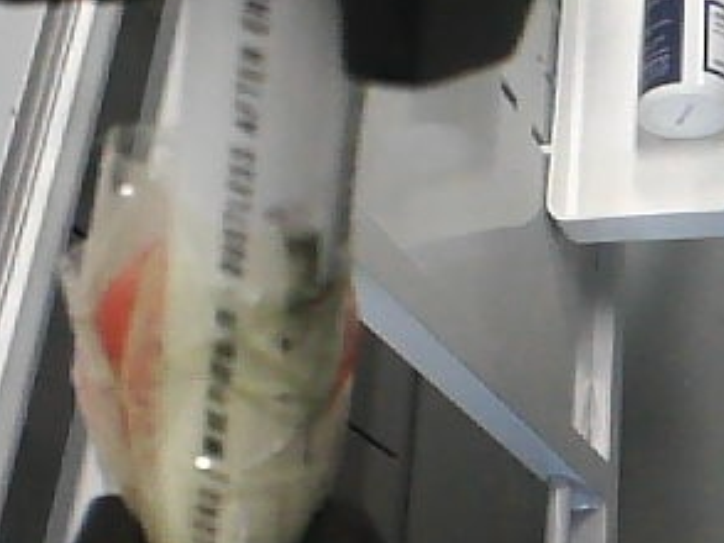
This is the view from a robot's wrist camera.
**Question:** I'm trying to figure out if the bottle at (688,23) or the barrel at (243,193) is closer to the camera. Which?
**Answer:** barrel

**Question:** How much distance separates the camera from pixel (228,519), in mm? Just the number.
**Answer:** 99

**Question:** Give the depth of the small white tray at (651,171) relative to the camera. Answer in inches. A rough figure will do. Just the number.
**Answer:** 22

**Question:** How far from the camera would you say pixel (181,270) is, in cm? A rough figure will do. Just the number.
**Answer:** 9

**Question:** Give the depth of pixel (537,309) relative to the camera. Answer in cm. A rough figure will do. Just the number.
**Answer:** 55

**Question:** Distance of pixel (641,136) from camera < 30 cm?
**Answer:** No

